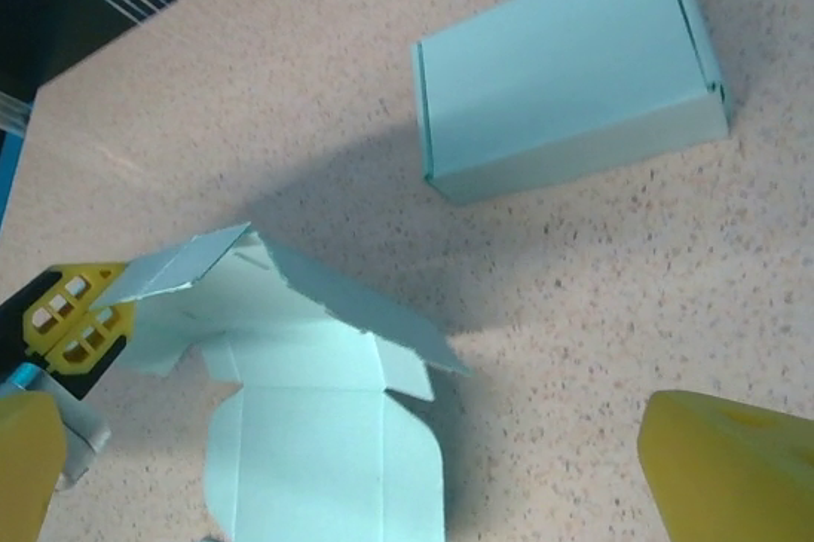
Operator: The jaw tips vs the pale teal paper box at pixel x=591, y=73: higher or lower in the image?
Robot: In the image, the jaw tips appear lower than the pale teal paper box at pixel x=591, y=73.
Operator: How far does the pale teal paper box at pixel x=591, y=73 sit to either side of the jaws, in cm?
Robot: Roughly 12.6 cm right for the pale teal paper box at pixel x=591, y=73.
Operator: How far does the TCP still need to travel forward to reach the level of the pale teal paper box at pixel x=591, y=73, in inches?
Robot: Around 9.0 in forward.
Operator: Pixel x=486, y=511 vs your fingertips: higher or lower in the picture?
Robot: Pixel x=486, y=511 is lower in the picture.
